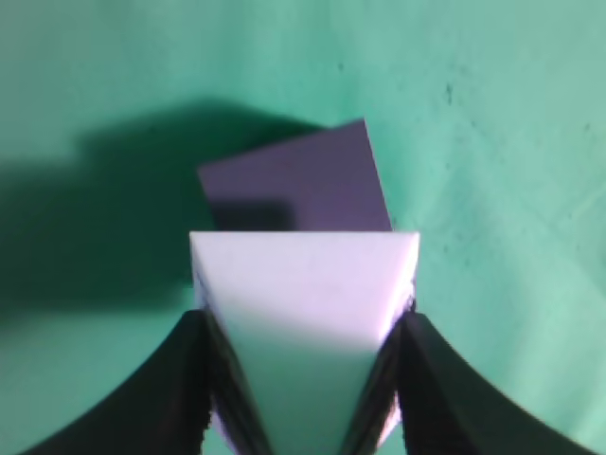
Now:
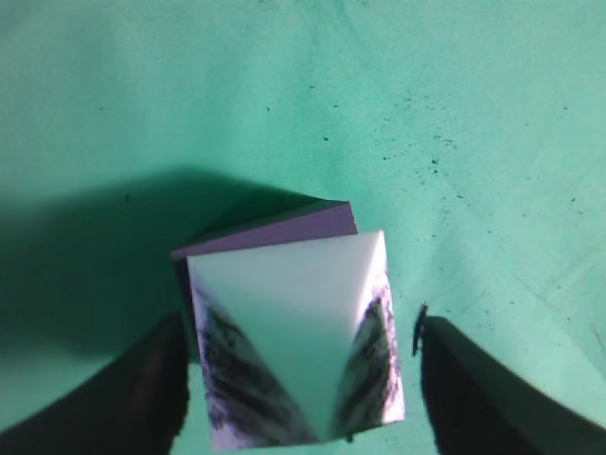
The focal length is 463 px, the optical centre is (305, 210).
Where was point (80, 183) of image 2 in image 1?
[106, 113]
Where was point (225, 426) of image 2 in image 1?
moved
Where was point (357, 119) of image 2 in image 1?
[374, 48]
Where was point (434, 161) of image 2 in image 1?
[449, 89]
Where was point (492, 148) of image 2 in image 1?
[509, 77]
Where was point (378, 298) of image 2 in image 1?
moved
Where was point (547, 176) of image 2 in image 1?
[564, 106]
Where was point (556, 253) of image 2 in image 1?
[568, 183]
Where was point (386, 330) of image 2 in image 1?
moved
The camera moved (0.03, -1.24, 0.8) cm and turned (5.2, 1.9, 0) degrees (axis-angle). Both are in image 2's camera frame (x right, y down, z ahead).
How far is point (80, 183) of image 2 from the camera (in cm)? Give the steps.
In image 1: (106, 113)
Lens distortion: small
Corrected for the turn = (106, 113) rotated by (-5.2, -1.9, 0) degrees = (91, 155)
Shift in y = 155 - 183 = -28 px
Pixels from centre = 155 - 210 = -55 px
Depth = (focal length · move down - pixels from centre · move ahead) / shift = (463 · (-1.24) - (-55) · 0.8) / (-28) = (-574.12 - (-44)) / (-28) = -530.12 / (-28) = 18.9 cm
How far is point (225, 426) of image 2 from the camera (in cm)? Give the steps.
In image 1: it moved, so can't triangulate
Depth ≈ 12.0 cm
